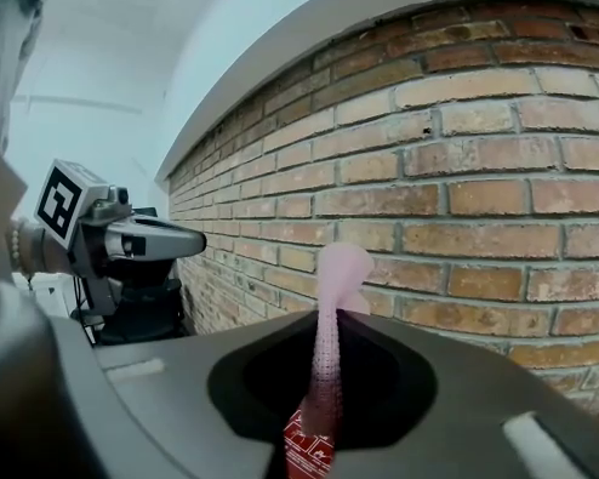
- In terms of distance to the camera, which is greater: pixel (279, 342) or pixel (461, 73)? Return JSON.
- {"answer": "pixel (461, 73)"}
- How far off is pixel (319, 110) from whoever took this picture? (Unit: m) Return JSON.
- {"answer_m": 0.335}
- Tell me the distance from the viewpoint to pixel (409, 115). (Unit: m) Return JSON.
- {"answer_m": 0.218}
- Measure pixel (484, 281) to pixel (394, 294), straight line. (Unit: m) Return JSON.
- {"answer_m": 0.139}
